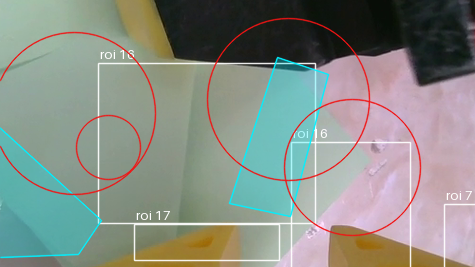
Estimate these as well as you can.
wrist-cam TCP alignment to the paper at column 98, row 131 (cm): left by 5.6, up by 1.6
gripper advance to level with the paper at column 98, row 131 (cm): 2.7
